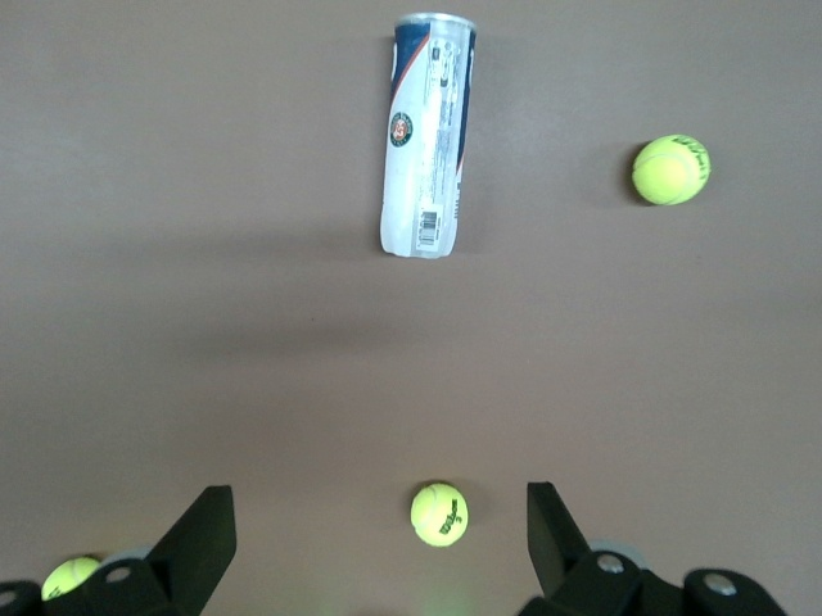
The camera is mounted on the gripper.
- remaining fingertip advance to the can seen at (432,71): 289mm
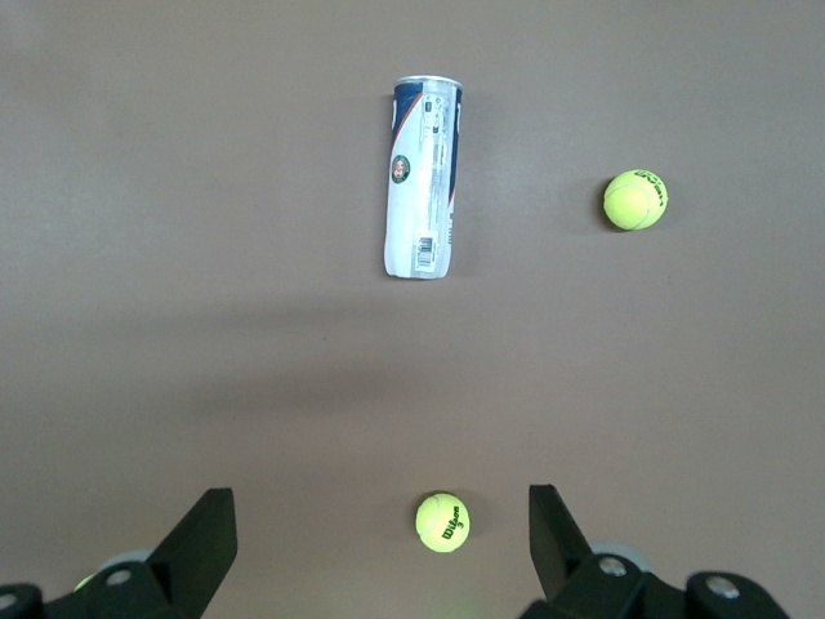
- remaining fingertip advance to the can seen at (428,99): 374mm
